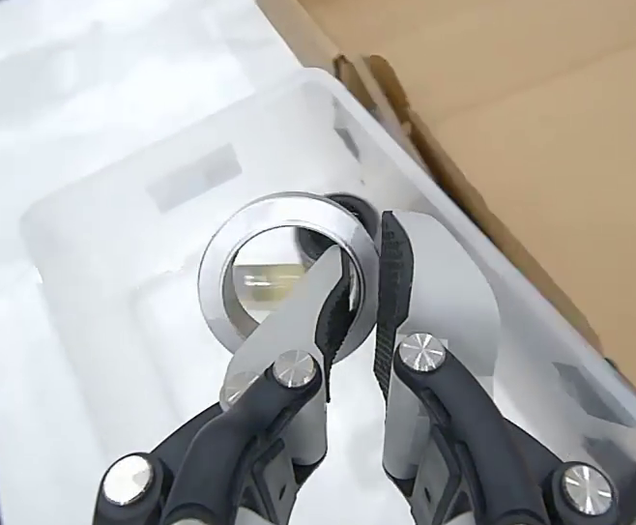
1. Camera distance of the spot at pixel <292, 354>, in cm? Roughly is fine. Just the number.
9
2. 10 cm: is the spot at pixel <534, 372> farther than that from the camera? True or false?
true
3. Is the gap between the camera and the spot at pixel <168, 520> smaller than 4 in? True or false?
true
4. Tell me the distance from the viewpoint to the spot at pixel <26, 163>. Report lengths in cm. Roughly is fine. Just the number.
43
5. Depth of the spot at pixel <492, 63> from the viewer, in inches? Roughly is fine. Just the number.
13
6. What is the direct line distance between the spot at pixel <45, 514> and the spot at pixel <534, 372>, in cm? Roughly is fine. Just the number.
29
